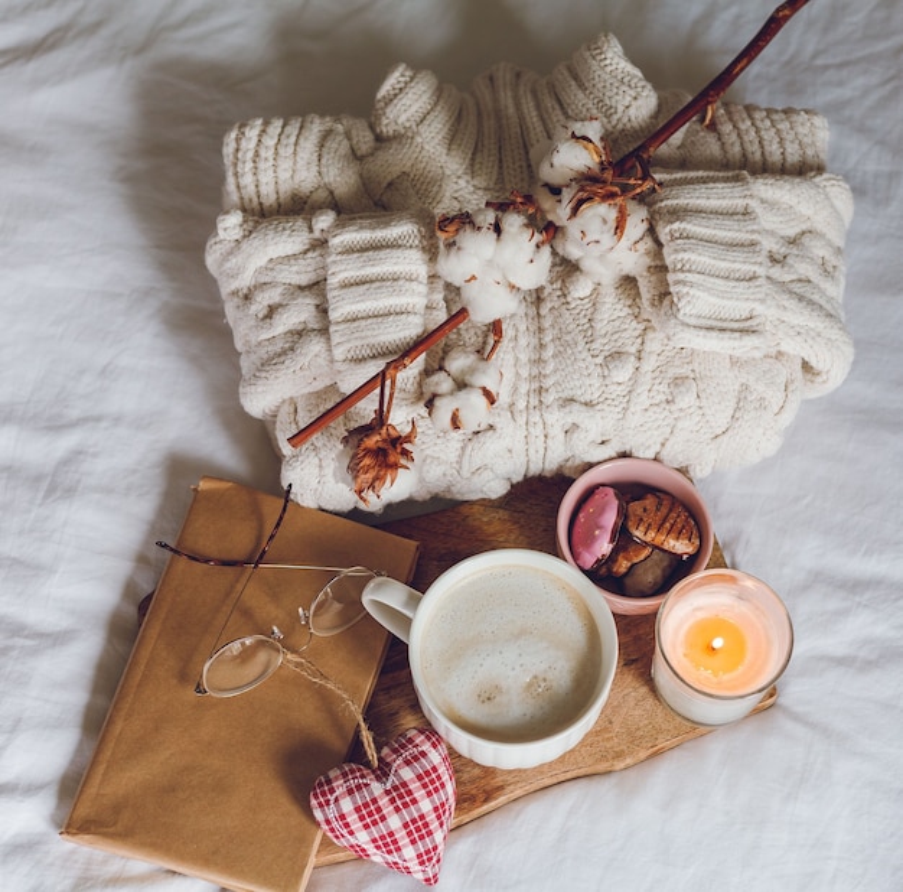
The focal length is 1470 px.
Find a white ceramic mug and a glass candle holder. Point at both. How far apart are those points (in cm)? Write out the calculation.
White ceramic mug: at (504, 653), depth ≈ 82.2 cm
Glass candle holder: at (720, 645), depth ≈ 85.8 cm
Difference across the image ≈ 12.7 cm
Depth difference = 85.8 - 82.2 = 3.6 cm
Straight-line distance = √(difference across the image² + depth difference²) = √(12.7² + 3.6²) = 13.2 cm
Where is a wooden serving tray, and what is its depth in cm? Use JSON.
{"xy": [626, 697], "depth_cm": 87.8}
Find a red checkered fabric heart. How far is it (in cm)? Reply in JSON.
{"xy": [393, 804], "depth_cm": 82.3}
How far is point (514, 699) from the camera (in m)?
0.814
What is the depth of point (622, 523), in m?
0.867
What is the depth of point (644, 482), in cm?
89.0
